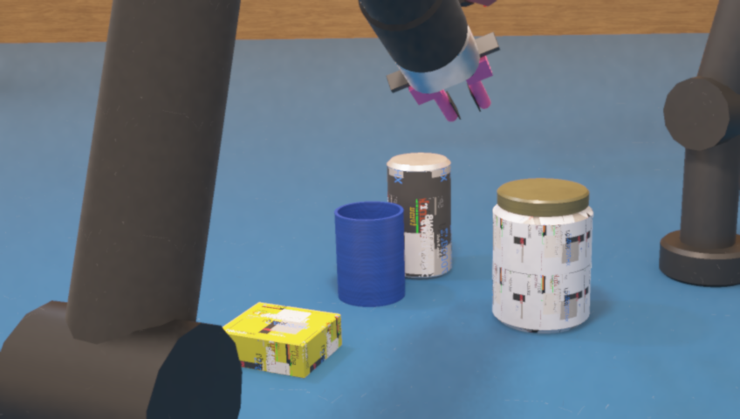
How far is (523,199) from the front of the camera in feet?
2.717

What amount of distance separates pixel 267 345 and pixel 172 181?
423mm

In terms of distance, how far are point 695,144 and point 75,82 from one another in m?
1.900

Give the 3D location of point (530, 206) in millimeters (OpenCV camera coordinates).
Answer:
(138, -3, 824)

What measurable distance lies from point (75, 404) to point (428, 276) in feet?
2.128

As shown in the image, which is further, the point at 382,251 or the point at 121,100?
the point at 382,251

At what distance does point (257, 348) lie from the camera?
0.795 meters

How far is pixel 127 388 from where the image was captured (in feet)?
1.182

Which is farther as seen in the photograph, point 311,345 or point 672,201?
point 672,201

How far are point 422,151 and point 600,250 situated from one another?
551 millimetres

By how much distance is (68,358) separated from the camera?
0.375 metres

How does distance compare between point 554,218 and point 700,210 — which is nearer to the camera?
point 554,218

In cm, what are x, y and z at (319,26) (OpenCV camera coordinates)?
(-17.3, -62.9, 329.8)

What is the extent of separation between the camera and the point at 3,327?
35.76 inches

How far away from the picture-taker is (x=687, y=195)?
960mm

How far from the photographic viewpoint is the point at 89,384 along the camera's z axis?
36.7cm

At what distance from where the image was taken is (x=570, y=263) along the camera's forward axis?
2.740 ft

